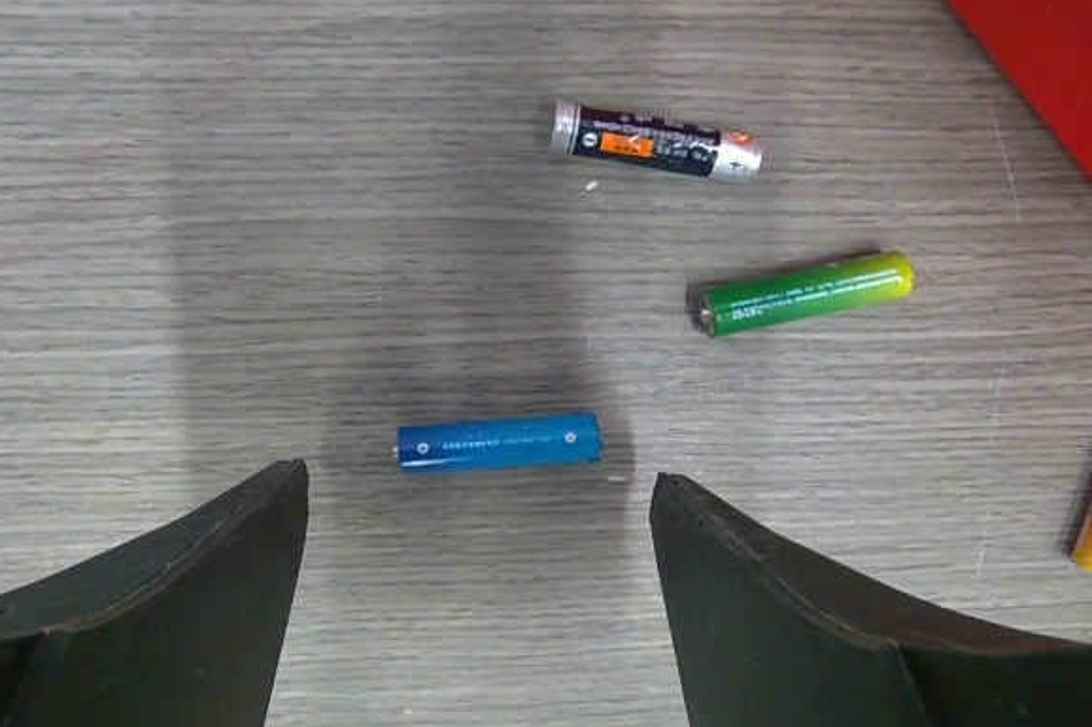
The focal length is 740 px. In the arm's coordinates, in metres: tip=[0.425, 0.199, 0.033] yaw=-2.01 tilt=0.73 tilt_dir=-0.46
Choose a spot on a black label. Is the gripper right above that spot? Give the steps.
Black label: pixel (641, 140)
Spot straight below the gripper: (476, 476)
Offset right in the picture ~ 0.031 m
Offset up in the picture ~ 0.068 m
Picture right, in the arm's axes = (cos(yaw), sin(yaw)) = (cos(-2.01), sin(-2.01)) = (-0.425, -0.905)
Picture up, in the arm's axes = (-sin(yaw), cos(yaw)) = (0.905, -0.425)
Move = offset right * picture right + offset up * picture up = 0.031 * (-0.425, -0.905) + 0.068 * (0.905, -0.425) = (0.048, -0.057) m
Goal = tip + move = (0.425, 0.199) + (0.048, -0.057) = (0.473, 0.142) m
Length of the move = sqrt(0.048**2 + (-0.057)**2) = 0.075 m
Lined up (within 0.02 m)? 0.075 >= 0.02, so no
